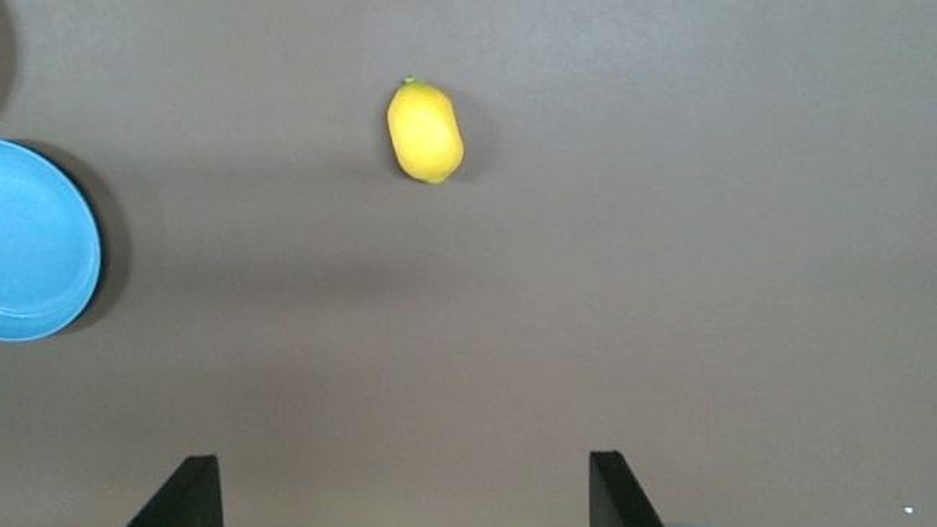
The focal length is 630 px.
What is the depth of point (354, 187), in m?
0.58
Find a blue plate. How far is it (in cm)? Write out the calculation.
Position in the image: (13, 250)
Opposite edges: (12, 145), (12, 339)
Span in the image = 339 − 145 = 194 px
Physical span ≈ 18.9 cm
Depth = focal length × physical span ÷ span in the image = 630 × 18.9 ÷ 194 = 61.4 cm
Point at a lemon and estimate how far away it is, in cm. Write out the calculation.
Position in the image: (420, 115)
Opposite edges: (410, 78), (438, 182)
Span in the image = √((438 − 410)² + (182 − 78)²) = 108 px
Physical span ≈ 9.0 cm
Depth = focal length × physical span ÷ span in the image = 630 × 9.0 ÷ 108 = 52.5 cm
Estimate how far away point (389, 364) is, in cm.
62.2
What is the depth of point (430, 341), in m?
0.61
